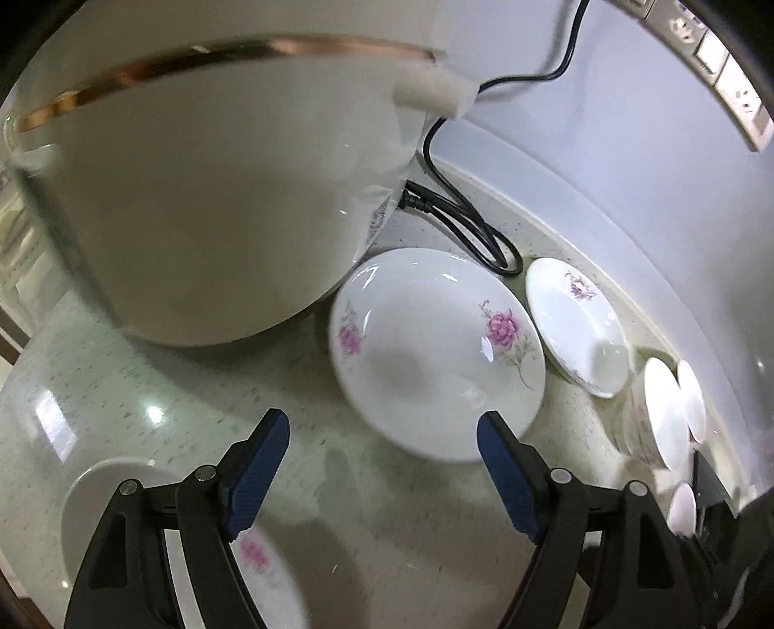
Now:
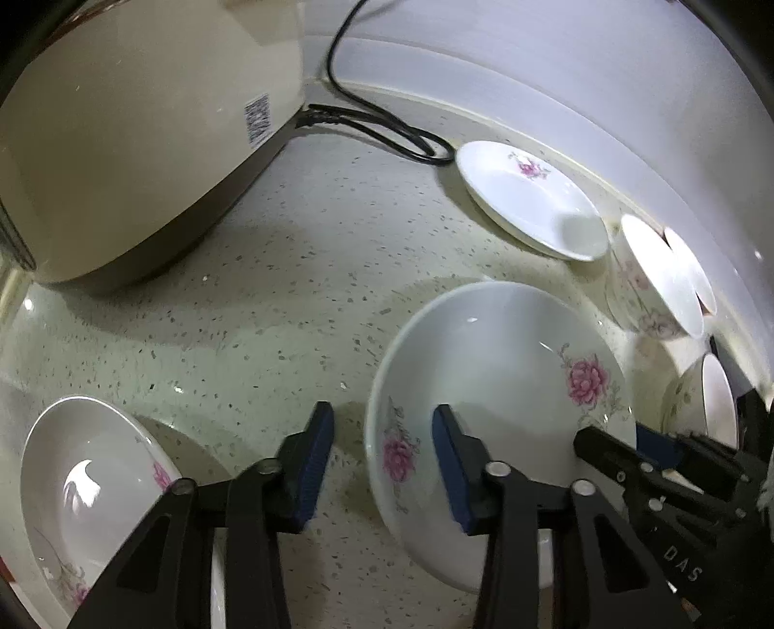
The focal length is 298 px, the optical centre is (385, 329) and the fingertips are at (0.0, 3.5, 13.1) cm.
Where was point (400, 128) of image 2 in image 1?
[479, 231]
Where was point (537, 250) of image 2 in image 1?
[570, 379]
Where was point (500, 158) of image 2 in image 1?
[558, 277]
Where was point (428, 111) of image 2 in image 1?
[507, 214]
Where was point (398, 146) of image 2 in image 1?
[473, 247]
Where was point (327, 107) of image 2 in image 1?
[419, 189]
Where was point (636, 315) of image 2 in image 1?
[633, 447]
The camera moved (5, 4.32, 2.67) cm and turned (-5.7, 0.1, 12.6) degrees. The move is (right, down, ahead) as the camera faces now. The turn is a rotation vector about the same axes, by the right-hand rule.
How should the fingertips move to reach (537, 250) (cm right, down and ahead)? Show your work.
Same point in image 1: (570, 379)
Lens distortion: too large to triangulate
Estimated depth: about 18.3 cm
Right of the camera: about 10.6 cm
Down from the camera: about -5.5 cm
Offset = (right, down, depth) - fingertips = (10.6, -5.5, 18.3) - (0.0, 3.5, 13.1) = (10.6, -9.0, 5.2) cm
Between the fingers? no
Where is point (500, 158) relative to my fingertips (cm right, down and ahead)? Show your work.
Same point in image 1: (558, 277)
Lens distortion: too large to triangulate
Estimated depth: about 22.5 cm
Right of the camera: about 10.6 cm
Down from the camera: about -15.7 cm
Offset = (right, down, depth) - fingertips = (10.6, -15.7, 22.5) - (0.0, 3.5, 13.1) = (10.6, -19.2, 9.4) cm
Between the fingers? no
